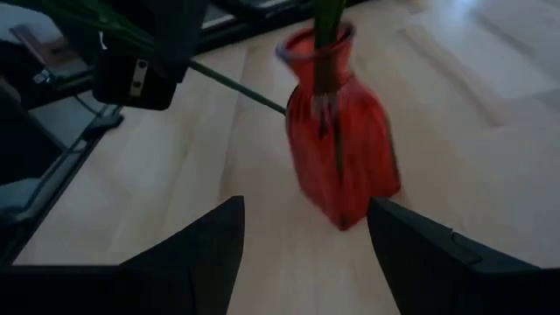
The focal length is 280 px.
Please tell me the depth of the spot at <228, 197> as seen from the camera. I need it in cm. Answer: 22.8 cm
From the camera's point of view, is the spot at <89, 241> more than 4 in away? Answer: Yes
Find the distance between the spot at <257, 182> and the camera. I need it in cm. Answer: 23.0 cm
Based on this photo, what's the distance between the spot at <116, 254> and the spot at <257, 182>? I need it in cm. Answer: 12.3 cm
